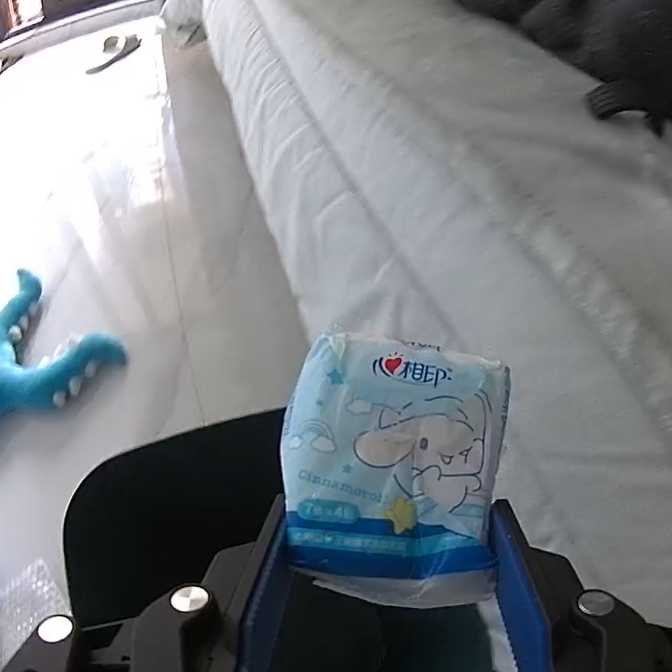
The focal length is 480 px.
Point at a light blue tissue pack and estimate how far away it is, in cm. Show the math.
Position in the image: (392, 432)
Opposite edges: (281, 461), (494, 478)
Size in the image = sqrt((494 - 281)^2 + (478 - 461)^2) = 214 px
Actual size: about 5.2 cm
Distance = focal length * actual size / size in the image = 480 * 5.2 / 214 = 11.7 cm
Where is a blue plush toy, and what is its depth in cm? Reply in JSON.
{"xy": [6, 386], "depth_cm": 49.1}
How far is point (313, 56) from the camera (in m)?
0.291
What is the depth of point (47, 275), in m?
0.634
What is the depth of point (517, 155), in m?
0.189
